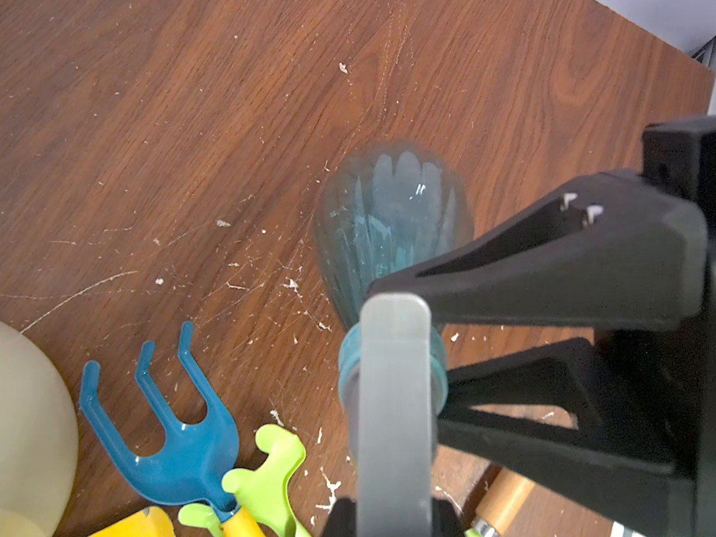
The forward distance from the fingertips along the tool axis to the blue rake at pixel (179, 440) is 12.0 cm.
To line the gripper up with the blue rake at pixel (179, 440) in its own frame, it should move 12.7 cm to the left and 11.5 cm down.
